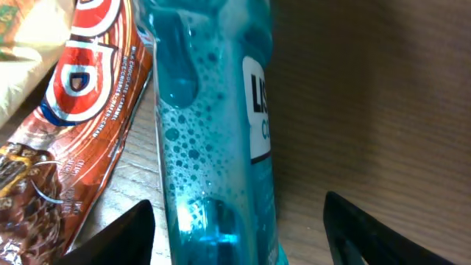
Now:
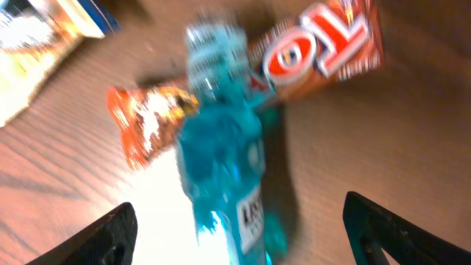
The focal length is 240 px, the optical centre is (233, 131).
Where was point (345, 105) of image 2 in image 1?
[452, 59]
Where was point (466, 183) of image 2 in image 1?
out of view
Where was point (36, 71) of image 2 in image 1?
[26, 50]
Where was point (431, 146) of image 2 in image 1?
out of view
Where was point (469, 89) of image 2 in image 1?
out of view
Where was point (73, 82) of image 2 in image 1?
hidden
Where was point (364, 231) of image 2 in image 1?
on the gripper
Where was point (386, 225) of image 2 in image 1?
on the gripper
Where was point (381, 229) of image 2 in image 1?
on the gripper
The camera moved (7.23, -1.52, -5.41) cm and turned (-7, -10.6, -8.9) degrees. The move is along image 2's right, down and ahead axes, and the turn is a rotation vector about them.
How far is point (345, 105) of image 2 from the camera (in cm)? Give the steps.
Same point in image 1: (452, 59)
Lens distortion: small
With the camera's turn undone = (452, 59) rotated by (7, 10.6, 8.9) degrees = (579, 54)
Shift in x = 579 - 345 = 234 px
Pixels from centre = 579 - 233 = 346 px
Depth = (focal length * move right - pixels from centre * move ahead) / shift = (240 * 7.23 - 346 * (-5.41)) / 234 = (1735.2 - (-1871.86)) / 234 = 3607.06 / 234 = 15.4 cm
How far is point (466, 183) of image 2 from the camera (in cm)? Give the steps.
Same point in image 1: out of view, so can't triangulate
Depth ≈ 15.0 cm
